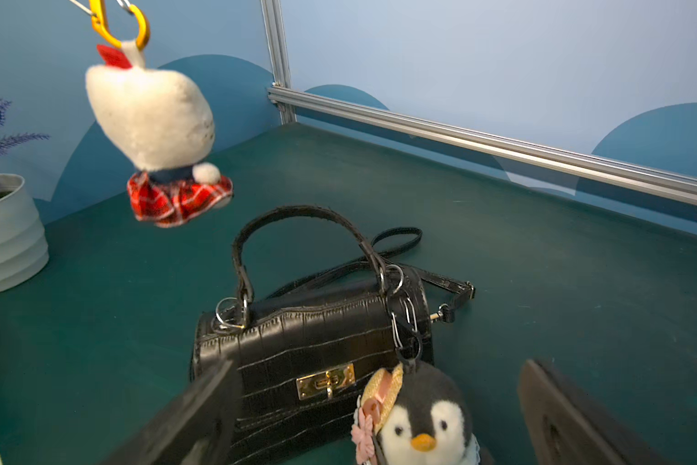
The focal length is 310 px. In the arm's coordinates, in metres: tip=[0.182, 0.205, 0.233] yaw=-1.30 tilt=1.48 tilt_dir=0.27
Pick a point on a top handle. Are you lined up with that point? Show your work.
Top handle: pixel (243, 288)
Spot straight below the gripper: below the image
Error right in the image ≈ -0.097 m
Error up in the image ≈ 0.112 m
Image right, in the arm's axes = (cos(yaw), sin(yaw)) = (cos(-1.30), sin(-1.30)) = (0.267, -0.964)
Image up, in the arm's axes = (-sin(yaw), cos(yaw)) = (0.964, 0.267)
Move = error right × image right + error up × image up = -0.097 × (0.267, -0.964) + 0.112 × (0.964, 0.267) = (0.082, 0.123) m
New position = tip + move = (0.182, 0.205) + (0.082, 0.123) = (0.264, 0.328) m
Length of the move = √(0.082² + 0.123²) = 0.148 m
Lined up (within 0.02 m)? 0.148 ≥ 0.02, so no
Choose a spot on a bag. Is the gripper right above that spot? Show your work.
Bag: pixel (310, 341)
Spot straight below the gripper: below the image
Error right in the image ≈ -0.048 m
Error up in the image ≈ 0.093 m
Image right, in the arm's axes = (cos(yaw), sin(yaw)) = (cos(-1.30), sin(-1.30)) = (0.267, -0.964)
Image up, in the arm's axes = (-sin(yaw), cos(yaw)) = (0.964, 0.267)
Move = error right × image right + error up × image up = -0.048 × (0.267, -0.964) + 0.093 × (0.964, 0.267) = (0.077, 0.071) m
New position = tip + move = (0.182, 0.205) + (0.077, 0.071) = (0.259, 0.276) m
Length of the move = √(0.077² + 0.071²) = 0.105 m
Lined up (within 0.02 m)? 0.105 ≥ 0.02, so no
